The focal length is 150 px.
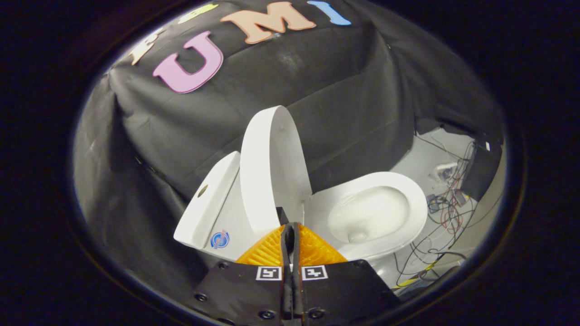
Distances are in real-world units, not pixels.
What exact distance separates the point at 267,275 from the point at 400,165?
104.7 cm

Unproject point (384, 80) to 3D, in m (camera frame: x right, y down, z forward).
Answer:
(0.486, -0.542, 0.540)

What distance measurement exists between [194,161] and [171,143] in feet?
0.501

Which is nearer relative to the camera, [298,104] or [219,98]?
[219,98]

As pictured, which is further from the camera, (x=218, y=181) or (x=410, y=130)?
(x=410, y=130)

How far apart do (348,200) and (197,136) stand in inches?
25.54

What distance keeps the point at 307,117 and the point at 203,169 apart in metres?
0.517

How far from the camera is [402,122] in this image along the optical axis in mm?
700

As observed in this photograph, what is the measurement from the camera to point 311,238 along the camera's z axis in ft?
0.343

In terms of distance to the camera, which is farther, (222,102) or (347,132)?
(347,132)

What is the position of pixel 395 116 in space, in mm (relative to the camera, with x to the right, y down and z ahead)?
(604, -358, 667)

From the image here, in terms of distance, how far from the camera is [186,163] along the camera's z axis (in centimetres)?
53.4

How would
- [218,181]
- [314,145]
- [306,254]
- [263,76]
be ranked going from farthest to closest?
[314,145] > [263,76] > [218,181] > [306,254]

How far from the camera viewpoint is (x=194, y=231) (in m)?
0.204

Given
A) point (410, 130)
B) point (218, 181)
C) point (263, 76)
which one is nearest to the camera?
point (218, 181)

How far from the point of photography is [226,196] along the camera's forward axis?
0.313 meters

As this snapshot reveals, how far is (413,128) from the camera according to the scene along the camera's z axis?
2.484 feet

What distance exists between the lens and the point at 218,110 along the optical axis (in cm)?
47.9

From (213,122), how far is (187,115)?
4.91 inches

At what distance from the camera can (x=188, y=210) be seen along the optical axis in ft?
0.940

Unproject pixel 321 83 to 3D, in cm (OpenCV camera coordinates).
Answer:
(11.9, -40.7, 51.1)

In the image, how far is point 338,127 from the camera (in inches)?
25.16

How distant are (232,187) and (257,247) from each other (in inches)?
11.00
